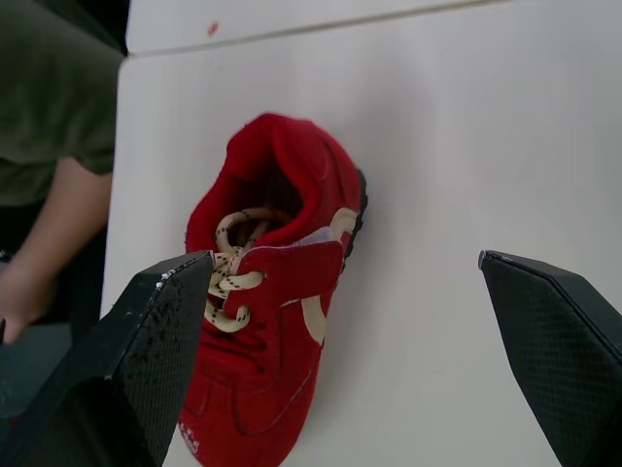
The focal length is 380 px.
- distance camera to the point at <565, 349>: 2.7 in
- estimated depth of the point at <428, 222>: 6.7 in
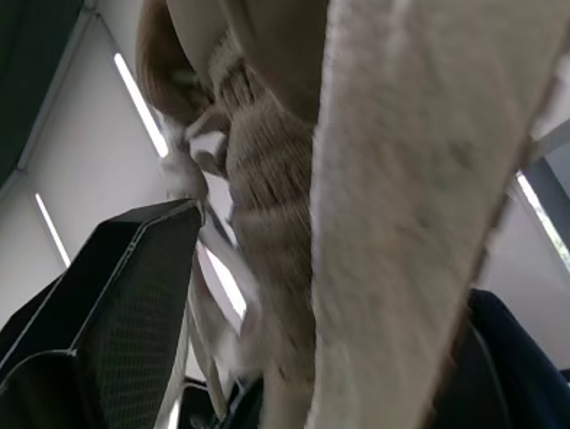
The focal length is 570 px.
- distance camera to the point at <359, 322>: 3.3 in
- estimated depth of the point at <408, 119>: 2.9 in
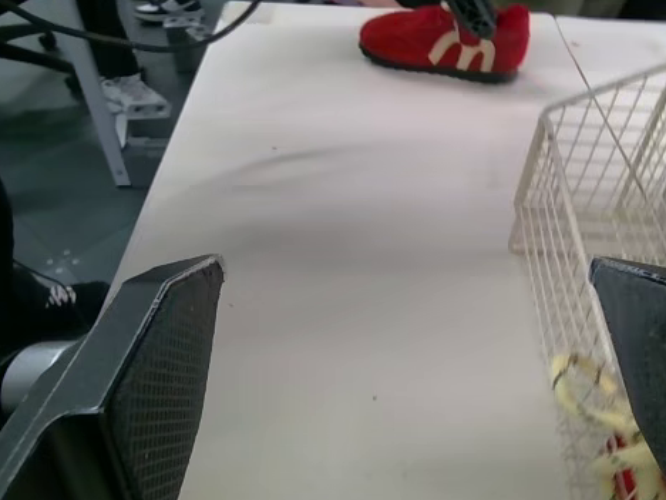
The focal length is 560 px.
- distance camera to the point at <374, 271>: 13.9 in
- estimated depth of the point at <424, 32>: 20.1 in
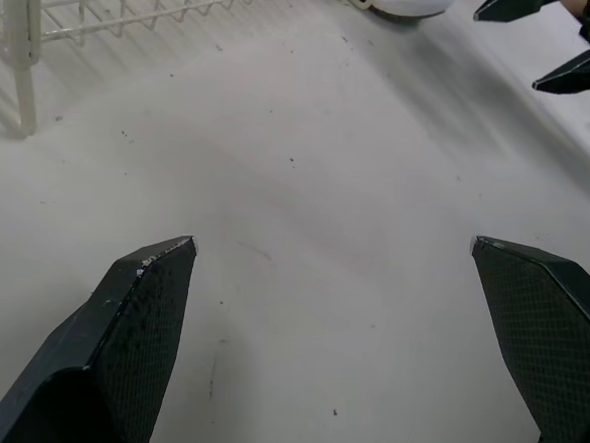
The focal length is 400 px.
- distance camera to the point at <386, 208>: 6.8 in
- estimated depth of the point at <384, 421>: 4.9 in
